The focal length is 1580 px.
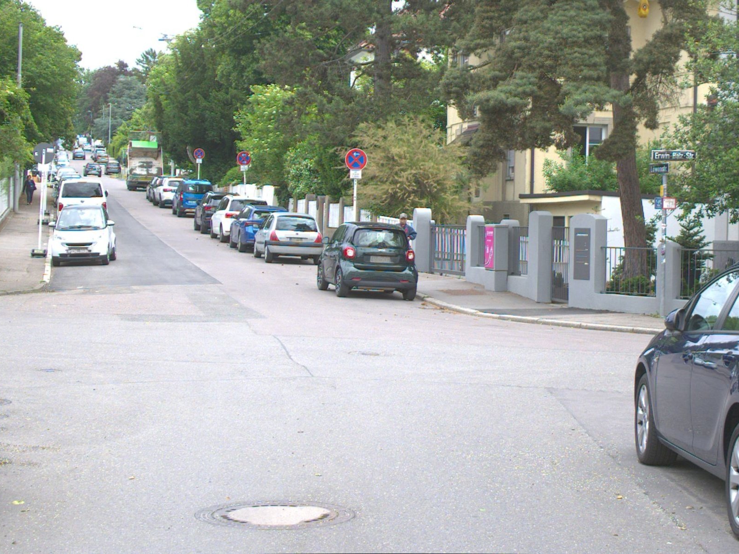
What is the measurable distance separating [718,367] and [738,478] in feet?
2.36

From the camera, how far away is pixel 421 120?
4826cm

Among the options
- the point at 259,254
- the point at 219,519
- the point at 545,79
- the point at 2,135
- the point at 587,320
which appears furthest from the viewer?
the point at 259,254

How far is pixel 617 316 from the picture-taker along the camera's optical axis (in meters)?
28.2

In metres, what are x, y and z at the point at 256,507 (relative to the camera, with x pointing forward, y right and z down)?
(8.96, -0.64, 1.30)

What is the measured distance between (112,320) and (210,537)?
51.5ft

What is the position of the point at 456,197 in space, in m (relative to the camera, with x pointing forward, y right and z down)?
(48.24, 2.64, -2.41)

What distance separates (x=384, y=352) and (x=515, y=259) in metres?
14.6

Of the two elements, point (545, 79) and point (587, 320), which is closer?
point (587, 320)

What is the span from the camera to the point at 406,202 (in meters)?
48.2

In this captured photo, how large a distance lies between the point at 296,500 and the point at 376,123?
136 feet

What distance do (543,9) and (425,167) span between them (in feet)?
56.6

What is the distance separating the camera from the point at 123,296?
3019 centimetres

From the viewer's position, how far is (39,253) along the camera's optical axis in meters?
45.9

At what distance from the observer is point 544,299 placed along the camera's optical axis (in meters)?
31.9

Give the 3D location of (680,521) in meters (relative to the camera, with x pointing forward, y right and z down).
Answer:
(8.91, 1.75, 1.37)

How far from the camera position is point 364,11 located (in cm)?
4993

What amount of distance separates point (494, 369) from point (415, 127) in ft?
99.8

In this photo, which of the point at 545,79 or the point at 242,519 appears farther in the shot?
the point at 545,79

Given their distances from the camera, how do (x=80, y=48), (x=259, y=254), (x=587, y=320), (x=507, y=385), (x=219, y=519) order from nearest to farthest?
(x=219, y=519), (x=507, y=385), (x=587, y=320), (x=259, y=254), (x=80, y=48)

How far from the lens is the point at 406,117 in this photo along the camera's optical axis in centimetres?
4928

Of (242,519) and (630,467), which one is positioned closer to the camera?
(242,519)

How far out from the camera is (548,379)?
16891 millimetres
